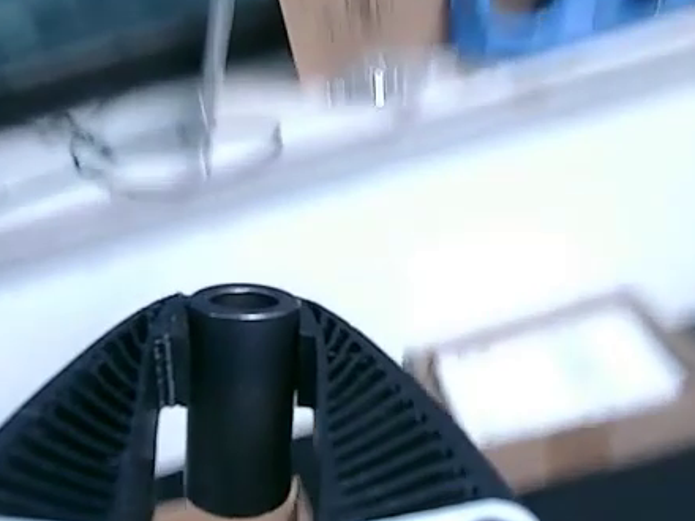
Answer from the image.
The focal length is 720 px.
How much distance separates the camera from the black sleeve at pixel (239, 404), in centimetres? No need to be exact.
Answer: 12 centimetres or so.
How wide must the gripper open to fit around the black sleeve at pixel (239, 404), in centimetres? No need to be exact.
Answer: Around 2 centimetres, I'd say.
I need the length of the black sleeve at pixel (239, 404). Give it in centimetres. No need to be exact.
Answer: I'd guess 4 centimetres.
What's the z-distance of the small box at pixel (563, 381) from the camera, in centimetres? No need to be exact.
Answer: Roughly 53 centimetres.
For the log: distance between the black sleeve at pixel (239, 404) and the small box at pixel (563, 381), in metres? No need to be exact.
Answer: About 0.48 metres apart.
